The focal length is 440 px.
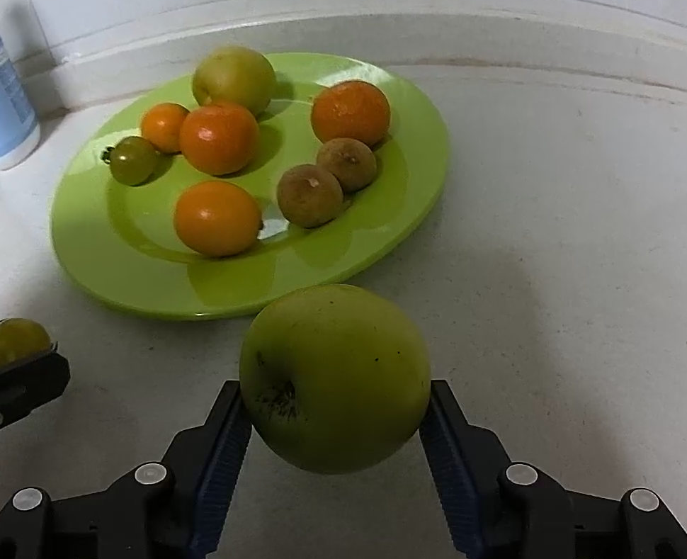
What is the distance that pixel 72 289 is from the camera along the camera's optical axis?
0.189 metres

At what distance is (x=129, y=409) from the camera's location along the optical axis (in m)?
0.150

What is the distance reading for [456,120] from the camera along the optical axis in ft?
0.823

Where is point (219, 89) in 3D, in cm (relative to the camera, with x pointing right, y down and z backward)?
(-7.0, -10.7, -22.2)

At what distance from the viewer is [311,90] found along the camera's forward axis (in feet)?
0.861

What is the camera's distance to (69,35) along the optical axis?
271 millimetres

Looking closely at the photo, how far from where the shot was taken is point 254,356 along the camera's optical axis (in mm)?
102

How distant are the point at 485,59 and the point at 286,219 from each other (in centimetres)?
22.0

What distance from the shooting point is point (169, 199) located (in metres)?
0.215

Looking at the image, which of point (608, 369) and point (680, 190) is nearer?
point (608, 369)

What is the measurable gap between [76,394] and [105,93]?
10.75 inches

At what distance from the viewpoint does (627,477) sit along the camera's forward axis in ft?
0.397

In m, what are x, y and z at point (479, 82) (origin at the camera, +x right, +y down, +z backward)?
(0.099, -0.142, -0.282)

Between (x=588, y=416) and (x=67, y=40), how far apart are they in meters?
0.433

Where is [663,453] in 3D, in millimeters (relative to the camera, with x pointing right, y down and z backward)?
(122, 66, -123)

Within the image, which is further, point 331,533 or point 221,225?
point 221,225

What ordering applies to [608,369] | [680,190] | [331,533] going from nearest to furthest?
[331,533] < [608,369] < [680,190]

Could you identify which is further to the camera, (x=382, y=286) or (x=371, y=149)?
(x=371, y=149)

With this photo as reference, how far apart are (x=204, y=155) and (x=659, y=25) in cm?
38.5

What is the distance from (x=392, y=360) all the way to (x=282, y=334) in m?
0.026

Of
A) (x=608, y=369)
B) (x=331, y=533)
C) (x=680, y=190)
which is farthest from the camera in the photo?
(x=680, y=190)

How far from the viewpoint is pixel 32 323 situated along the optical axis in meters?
0.130

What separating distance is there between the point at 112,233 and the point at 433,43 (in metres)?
0.256
